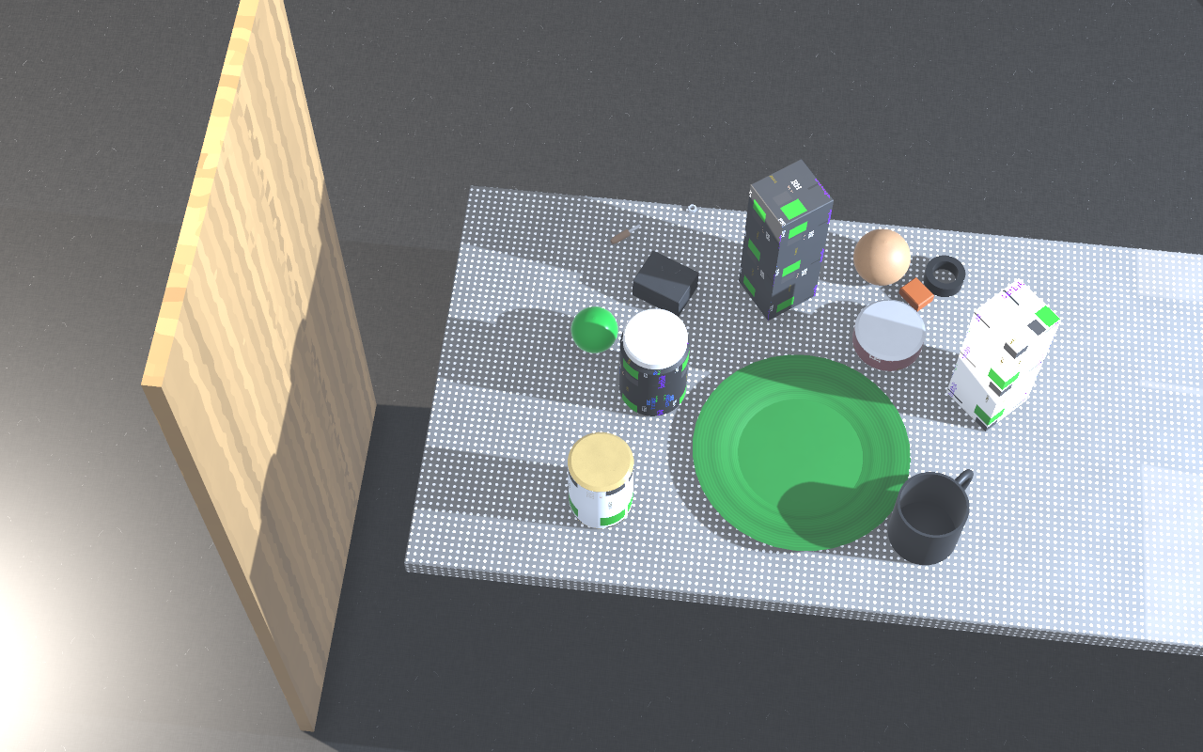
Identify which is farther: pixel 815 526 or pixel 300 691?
pixel 300 691

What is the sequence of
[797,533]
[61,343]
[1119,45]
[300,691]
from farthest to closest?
[1119,45] > [61,343] > [300,691] > [797,533]

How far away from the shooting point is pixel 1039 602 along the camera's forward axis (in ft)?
7.009

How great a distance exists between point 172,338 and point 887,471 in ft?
2.789

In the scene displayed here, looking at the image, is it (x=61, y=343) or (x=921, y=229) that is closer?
(x=921, y=229)

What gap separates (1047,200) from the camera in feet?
10.496

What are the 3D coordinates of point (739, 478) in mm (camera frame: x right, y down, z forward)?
(161, 120, 2202)

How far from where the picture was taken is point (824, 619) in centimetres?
284.4

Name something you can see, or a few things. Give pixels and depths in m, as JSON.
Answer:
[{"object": "can", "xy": [888, 335], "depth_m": 2.260}, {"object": "ball", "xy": [882, 257], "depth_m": 2.277}]

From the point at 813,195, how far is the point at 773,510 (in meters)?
0.366

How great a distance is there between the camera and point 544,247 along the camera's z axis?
92.90 inches

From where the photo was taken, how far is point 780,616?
2846 mm

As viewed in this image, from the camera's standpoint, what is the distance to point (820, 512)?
2.183m

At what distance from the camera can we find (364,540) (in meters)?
2.905

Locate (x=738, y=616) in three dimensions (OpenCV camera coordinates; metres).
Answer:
(0.207, 0.363, 2.846)

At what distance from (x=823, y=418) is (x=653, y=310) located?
25.2 centimetres

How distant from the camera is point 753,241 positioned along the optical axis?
222.5 cm

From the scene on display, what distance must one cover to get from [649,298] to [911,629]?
819 mm
